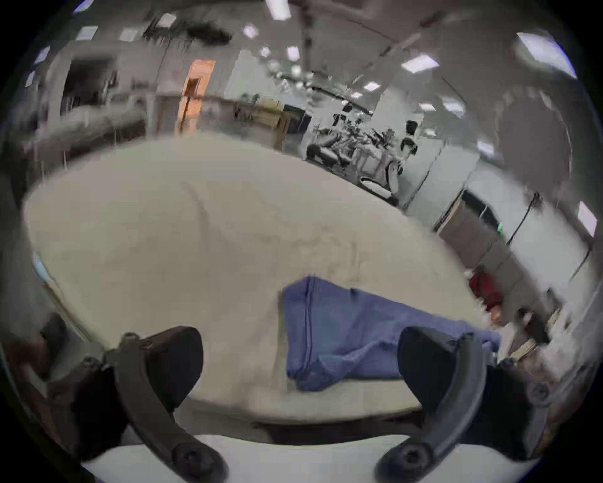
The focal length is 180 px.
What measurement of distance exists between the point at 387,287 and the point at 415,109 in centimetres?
671.5

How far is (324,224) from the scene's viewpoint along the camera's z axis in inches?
17.78

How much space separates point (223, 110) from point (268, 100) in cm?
203.8

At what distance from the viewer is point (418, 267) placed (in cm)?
52.3

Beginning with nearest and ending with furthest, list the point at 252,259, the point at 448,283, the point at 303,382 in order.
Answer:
the point at 303,382 → the point at 252,259 → the point at 448,283

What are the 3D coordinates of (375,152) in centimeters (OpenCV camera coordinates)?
(159.7, -194.7, 333.0)

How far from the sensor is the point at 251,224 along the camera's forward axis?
12.88 inches

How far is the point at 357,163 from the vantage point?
4332 millimetres

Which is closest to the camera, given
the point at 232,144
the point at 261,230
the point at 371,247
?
the point at 261,230

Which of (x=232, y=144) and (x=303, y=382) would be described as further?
(x=232, y=144)

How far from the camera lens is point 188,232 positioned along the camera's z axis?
0.806ft

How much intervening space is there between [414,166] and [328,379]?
4.394 metres

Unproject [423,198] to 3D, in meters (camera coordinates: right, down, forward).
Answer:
(2.317, -0.828, 2.839)

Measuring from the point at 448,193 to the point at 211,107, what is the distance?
7.569m

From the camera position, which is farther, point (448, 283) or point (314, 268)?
point (448, 283)

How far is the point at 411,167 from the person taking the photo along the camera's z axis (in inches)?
131.80

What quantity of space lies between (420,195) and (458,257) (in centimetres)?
251.5

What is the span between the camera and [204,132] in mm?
839

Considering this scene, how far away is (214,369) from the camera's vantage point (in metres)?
0.127

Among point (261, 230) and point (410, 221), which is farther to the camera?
point (410, 221)

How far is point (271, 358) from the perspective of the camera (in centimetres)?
16.0

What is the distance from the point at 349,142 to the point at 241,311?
5261 millimetres

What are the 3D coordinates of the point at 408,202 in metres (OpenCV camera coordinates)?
(2.224, -0.835, 3.255)
